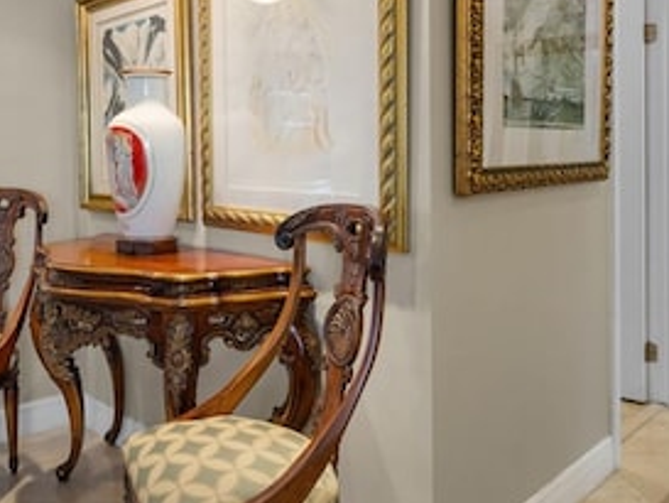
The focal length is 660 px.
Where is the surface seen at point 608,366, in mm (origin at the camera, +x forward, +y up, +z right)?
(2722, -408, 1003)

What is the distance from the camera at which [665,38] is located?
3.22 metres

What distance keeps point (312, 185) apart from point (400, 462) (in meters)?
0.79

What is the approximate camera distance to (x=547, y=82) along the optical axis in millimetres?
2147

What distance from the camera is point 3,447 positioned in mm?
2751

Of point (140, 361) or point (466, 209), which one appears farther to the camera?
point (140, 361)

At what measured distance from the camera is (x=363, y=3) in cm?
177

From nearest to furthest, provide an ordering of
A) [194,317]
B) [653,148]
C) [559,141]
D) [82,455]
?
1. [194,317]
2. [559,141]
3. [82,455]
4. [653,148]

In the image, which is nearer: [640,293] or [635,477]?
[635,477]

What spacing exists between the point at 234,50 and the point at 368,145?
0.63 m

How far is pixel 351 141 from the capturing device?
6.10ft

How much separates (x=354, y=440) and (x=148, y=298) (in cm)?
71

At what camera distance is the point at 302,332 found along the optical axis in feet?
6.43

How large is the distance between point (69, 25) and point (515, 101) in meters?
2.00

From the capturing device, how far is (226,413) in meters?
1.68

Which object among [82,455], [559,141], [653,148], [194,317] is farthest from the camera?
[653,148]

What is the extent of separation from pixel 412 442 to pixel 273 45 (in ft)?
3.94

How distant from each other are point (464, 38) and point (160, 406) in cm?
180

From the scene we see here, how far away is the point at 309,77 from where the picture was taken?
192 cm

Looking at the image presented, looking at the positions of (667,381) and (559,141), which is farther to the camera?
(667,381)

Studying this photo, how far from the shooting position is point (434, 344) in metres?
1.79

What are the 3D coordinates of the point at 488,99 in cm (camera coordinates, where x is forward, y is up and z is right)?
(188, 43, 42)

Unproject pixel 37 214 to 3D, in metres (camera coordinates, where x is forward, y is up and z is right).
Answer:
(2.45, 0.14, -1.15)
